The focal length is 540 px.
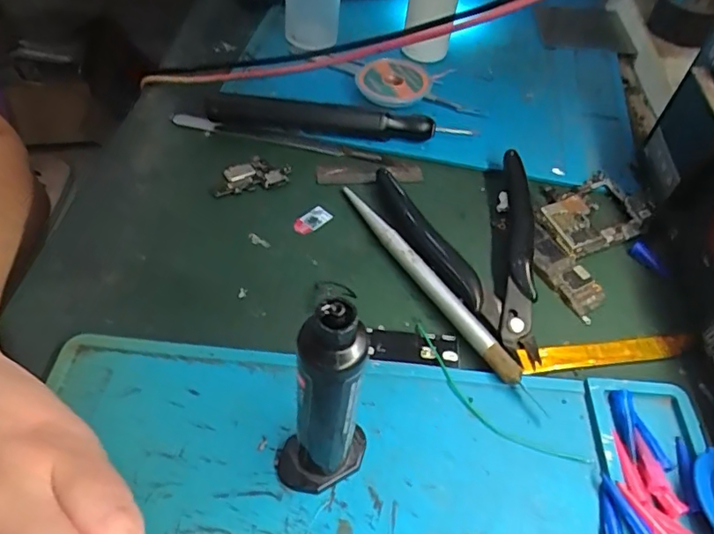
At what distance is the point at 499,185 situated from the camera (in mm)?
289

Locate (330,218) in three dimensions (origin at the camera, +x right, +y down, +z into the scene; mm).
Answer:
(-13, -24, 270)

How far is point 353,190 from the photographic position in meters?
0.280

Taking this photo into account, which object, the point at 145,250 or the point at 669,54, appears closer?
the point at 145,250

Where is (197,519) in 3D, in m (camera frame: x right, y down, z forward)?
(-0.052, 0.083, 0.178)

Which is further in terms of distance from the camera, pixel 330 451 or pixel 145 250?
pixel 145 250

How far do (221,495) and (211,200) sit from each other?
0.472ft

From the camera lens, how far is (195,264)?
0.799ft

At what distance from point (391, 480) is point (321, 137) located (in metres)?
0.186

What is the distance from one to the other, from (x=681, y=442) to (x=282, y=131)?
0.777 feet

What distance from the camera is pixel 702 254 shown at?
0.234 metres

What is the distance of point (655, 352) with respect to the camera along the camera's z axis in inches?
9.16

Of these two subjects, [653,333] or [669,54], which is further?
[669,54]

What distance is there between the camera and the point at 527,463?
19.8cm

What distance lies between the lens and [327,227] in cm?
26.8

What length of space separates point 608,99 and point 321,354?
286mm

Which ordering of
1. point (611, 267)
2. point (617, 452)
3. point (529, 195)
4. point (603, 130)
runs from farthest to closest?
point (603, 130) → point (529, 195) → point (611, 267) → point (617, 452)

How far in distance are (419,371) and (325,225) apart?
0.089 meters

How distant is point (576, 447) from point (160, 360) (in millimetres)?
162

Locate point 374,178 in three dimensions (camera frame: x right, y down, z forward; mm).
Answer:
(9, -47, 288)

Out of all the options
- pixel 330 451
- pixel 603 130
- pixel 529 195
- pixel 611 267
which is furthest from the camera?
pixel 603 130

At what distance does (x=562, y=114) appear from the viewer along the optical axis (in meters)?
0.332

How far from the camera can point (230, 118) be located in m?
0.294
